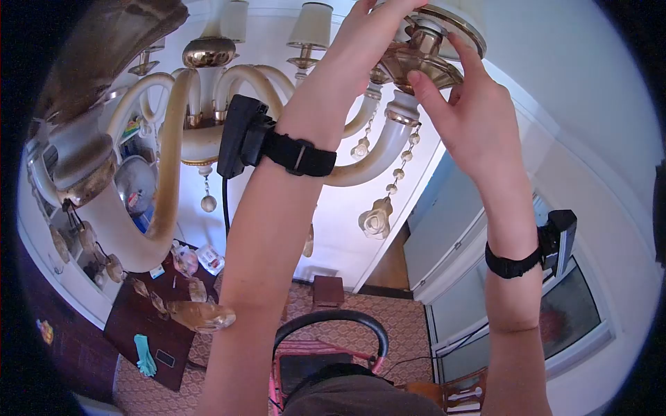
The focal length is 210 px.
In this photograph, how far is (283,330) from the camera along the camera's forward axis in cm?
54.5

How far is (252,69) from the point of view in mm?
233

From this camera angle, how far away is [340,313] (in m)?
0.616

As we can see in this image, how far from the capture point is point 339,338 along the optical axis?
226.0cm

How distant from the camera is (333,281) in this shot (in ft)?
7.101

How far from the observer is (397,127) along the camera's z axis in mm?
212

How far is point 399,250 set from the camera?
3633mm

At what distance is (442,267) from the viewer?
8.841 feet

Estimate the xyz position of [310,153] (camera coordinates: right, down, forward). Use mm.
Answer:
(-27, -46, 160)

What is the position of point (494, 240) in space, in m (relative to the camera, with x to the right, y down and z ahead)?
(0.139, 0.025, 0.162)

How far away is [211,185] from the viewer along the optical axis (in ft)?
1.348
